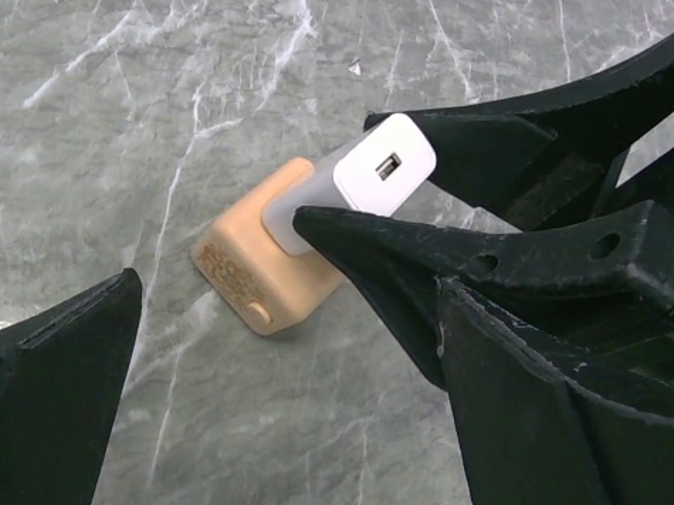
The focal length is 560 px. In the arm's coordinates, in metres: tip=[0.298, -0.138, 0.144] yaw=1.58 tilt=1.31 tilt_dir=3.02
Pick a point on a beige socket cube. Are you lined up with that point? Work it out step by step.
Beige socket cube: pixel (274, 287)
Spot straight below the gripper: (177, 358)
Offset right in the image ≈ 0.025 m
Offset up in the image ≈ 0.024 m
Image right, in the arm's axes = (cos(yaw), sin(yaw)) = (cos(1.58), sin(1.58)) = (-0.009, 1.000)
Image up, in the arm's axes = (-sin(yaw), cos(yaw)) = (-1.000, -0.009)
Move = offset right * image right + offset up * image up = 0.025 * (-0.009, 1.000) + 0.024 * (-1.000, -0.009) = (-0.024, 0.025) m
Goal = tip + move = (0.298, -0.138) + (-0.024, 0.025) = (0.274, -0.113) m
Length of the move = sqrt((-0.024)^2 + 0.025^2) = 0.035 m
Lined up (within 0.02 m)? 0.035 >= 0.02, so no
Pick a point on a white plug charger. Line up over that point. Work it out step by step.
White plug charger: pixel (372, 173)
Spot straight below the gripper: (177, 358)
Offset right in the image ≈ 0.041 m
Offset up in the image ≈ 0.055 m
Image right, in the arm's axes = (cos(yaw), sin(yaw)) = (cos(1.58), sin(1.58)) = (-0.009, 1.000)
Image up, in the arm's axes = (-sin(yaw), cos(yaw)) = (-1.000, -0.009)
Move = offset right * image right + offset up * image up = 0.041 * (-0.009, 1.000) + 0.055 * (-1.000, -0.009) = (-0.055, 0.041) m
Goal = tip + move = (0.298, -0.138) + (-0.055, 0.041) = (0.243, -0.097) m
Length of the move = sqrt((-0.055)^2 + 0.041^2) = 0.069 m
Already lined up (within 0.02 m)? 0.069 >= 0.02, so no
